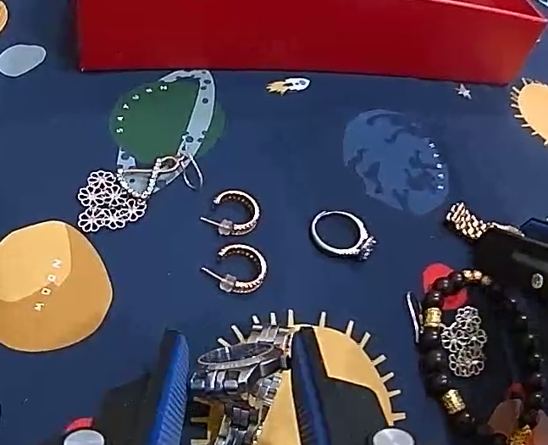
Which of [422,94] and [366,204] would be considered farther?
[422,94]

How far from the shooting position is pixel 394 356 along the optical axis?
0.17 m

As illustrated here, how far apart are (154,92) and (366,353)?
13.3cm

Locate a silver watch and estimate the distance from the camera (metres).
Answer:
(233, 421), 0.133 metres

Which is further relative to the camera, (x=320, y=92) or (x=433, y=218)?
(x=320, y=92)

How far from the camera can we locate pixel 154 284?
163 mm

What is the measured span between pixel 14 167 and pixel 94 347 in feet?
0.25

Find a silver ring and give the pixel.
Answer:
[343, 235]

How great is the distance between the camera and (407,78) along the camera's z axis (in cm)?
25.8

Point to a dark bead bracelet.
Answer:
[478,362]

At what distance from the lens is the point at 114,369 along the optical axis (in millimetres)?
144

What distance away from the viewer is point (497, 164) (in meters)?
0.24

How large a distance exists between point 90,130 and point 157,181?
1.44 inches

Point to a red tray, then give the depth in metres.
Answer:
[296,40], 0.223 metres

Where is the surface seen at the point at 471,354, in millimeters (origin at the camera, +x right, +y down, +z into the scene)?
(71, 47, 174)

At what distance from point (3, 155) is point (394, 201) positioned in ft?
0.51

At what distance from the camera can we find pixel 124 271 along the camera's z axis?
0.16 metres

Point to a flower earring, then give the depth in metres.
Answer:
(123, 192), 0.180 metres

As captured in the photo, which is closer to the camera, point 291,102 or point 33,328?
point 33,328

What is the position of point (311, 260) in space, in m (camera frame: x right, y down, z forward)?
(0.013, 0.013, 0.183)

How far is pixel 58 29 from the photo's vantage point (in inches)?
8.87

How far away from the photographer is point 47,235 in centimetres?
16.3
